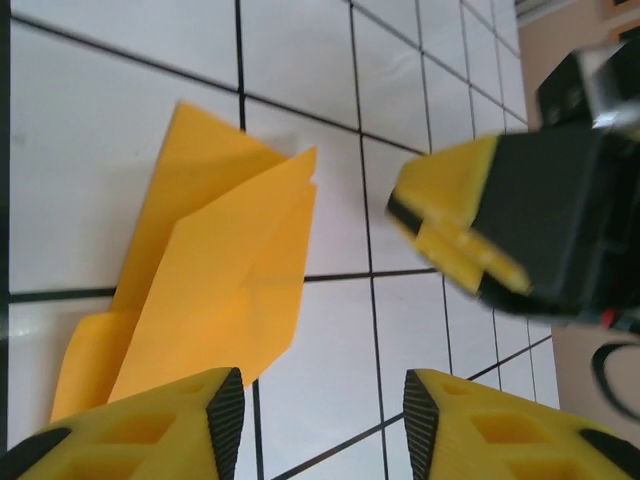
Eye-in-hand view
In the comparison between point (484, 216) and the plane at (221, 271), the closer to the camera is point (484, 216).
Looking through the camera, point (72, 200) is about one hundred forty-eight millimetres away.
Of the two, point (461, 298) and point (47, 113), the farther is point (461, 298).
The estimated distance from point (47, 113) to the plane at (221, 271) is ninety-one millimetres.
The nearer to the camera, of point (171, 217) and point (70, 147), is point (70, 147).
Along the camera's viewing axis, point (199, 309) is one hundred seventy-three millimetres out.
